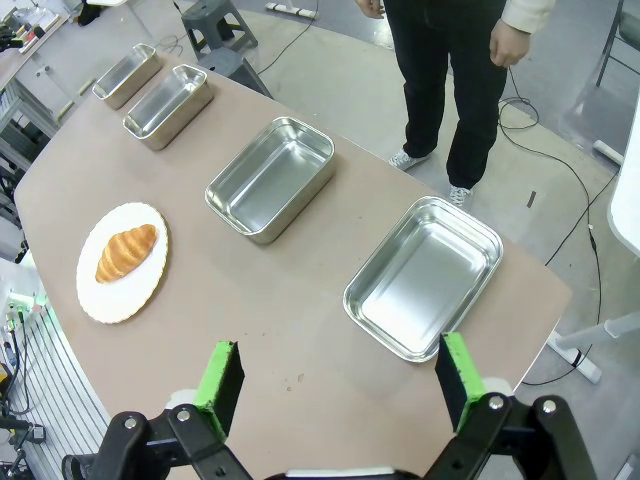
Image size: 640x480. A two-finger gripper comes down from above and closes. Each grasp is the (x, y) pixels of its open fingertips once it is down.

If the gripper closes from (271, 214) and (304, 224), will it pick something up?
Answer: No

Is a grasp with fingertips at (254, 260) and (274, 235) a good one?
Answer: No

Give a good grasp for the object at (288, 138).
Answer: [[301, 181], [323, 205]]

